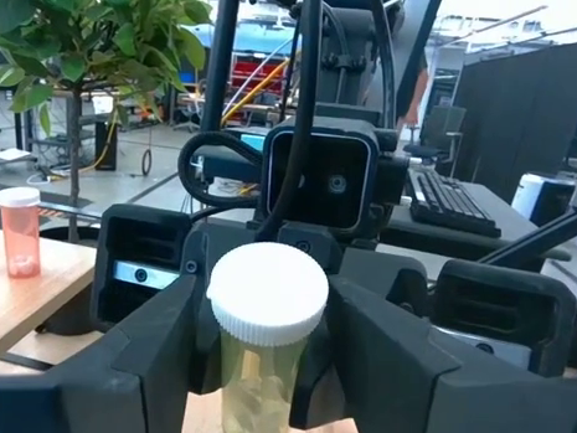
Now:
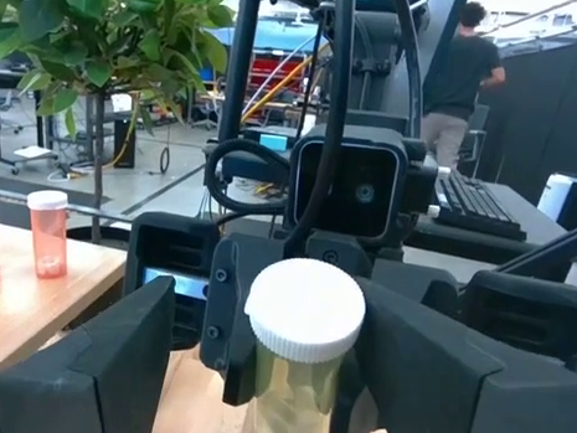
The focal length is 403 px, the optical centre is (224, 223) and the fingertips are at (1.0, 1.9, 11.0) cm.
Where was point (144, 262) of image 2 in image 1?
[115, 255]
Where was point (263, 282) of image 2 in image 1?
[226, 263]
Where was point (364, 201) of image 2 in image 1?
[336, 192]
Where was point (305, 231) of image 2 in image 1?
[278, 222]
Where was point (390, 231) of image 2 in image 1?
[363, 222]
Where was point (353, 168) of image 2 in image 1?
[324, 158]
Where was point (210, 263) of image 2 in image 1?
[181, 255]
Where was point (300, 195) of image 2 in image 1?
[273, 185]
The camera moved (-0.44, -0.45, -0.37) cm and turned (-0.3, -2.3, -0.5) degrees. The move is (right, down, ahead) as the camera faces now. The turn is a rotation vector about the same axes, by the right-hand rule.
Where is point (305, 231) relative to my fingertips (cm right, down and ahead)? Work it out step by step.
In image 1: (278, 222)
Lens distortion: small
With the camera's turn undone = (278, 222) rotated by (0.3, 2.3, 0.5) degrees = (295, 220)
Parallax in y = 220 - 231 = -11 px
Pixels from centre = 220 - 223 = -3 px
Depth = (focal length * move down - pixels from centre * move ahead) / parallax = (403 * (-0.45) - (-3) * (-0.37)) / (-11) = (-181.35 - 1.11) / (-11) = -182.46 / (-11) = 16.6 cm
Right of the camera = (x - centre x) * depth / focal length = (305 - 224) * 16.6 / 403 = 3.3 cm
Down from the camera = (y - centre y) * depth / focal length = (231 - 223) * 16.6 / 403 = 0.3 cm
From the fingertips = (right, down, depth) - fingertips = (3.3, 0.3, 16.6) - (1.0, 1.9, 11.0) = (2.3, -1.6, 5.6) cm
Would the fingertips close on that exact spot? no
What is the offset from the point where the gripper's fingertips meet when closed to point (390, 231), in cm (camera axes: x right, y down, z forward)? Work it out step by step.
In image 1: (363, 222)
Lens distortion: small
With the camera's turn undone = (363, 222) rotated by (0.3, 2.3, 0.5) degrees = (381, 221)
Parallax in y = 221 - 231 = -10 px
Pixels from centre = 221 - 223 = -2 px
Depth = (focal length * move down - pixels from centre * move ahead) / parallax = (403 * (-0.45) - (-2) * (-0.37)) / (-10) = (-181.35 - 0.74) / (-10) = -182.09 / (-10) = 18.2 cm
Right of the camera = (x - centre x) * depth / focal length = (390 - 224) * 18.2 / 403 = 7.5 cm
Down from the camera = (y - centre y) * depth / focal length = (231 - 223) * 18.2 / 403 = 0.4 cm
From the fingertips = (right, down, depth) - fingertips = (7.5, 0.4, 18.2) - (1.0, 1.9, 11.0) = (6.5, -1.5, 7.2) cm
Would the fingertips close on that exact spot? no
